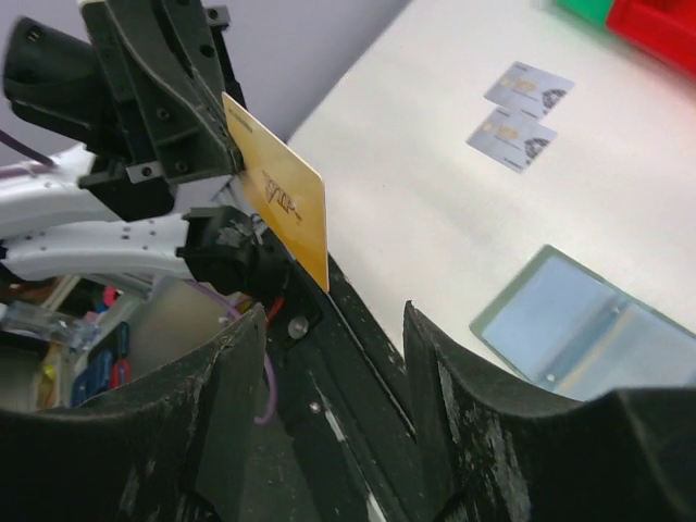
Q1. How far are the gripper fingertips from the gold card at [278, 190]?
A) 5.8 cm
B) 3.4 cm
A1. A) 5.8 cm

